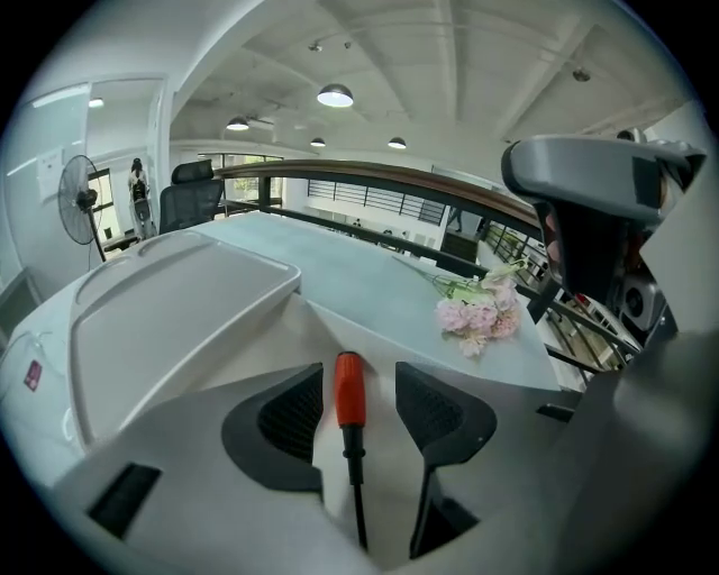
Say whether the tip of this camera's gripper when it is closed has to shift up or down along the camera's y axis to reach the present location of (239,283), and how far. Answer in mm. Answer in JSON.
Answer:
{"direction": "up", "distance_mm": 55}

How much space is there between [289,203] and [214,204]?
5.674m

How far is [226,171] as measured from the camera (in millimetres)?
788

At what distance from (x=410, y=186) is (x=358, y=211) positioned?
18.870ft

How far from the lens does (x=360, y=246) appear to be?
0.439 m

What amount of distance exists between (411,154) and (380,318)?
5942 mm

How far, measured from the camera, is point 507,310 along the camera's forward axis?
0.190 m

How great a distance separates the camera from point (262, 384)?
2.47 inches

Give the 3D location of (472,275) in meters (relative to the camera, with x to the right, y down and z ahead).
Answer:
(0.354, -0.031, 0.473)

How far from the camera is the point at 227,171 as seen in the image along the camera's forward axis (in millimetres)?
783

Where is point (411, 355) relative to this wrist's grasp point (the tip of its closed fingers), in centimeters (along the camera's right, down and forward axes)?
(3.3, 0.1, 1.4)

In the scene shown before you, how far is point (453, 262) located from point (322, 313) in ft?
1.616

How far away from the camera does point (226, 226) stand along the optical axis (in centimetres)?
46.7

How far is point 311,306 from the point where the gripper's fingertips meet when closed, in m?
0.064

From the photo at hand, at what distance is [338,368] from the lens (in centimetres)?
12.2

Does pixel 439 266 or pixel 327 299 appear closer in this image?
pixel 327 299

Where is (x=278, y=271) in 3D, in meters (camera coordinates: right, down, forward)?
(-0.071, -0.013, 0.142)

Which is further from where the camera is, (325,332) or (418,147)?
(418,147)

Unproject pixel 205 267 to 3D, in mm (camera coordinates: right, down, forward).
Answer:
(-151, -18, 134)

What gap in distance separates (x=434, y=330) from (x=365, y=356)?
0.136 m

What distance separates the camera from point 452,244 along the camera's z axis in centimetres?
497.6

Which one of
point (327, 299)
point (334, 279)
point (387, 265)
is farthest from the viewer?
point (387, 265)

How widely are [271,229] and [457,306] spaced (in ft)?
1.692

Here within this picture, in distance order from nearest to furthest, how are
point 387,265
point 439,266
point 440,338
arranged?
point 440,338
point 387,265
point 439,266

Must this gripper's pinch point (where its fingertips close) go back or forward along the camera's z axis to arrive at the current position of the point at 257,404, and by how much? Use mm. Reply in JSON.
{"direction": "back", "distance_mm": 61}

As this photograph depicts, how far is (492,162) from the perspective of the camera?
3547mm

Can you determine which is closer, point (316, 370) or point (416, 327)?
point (316, 370)
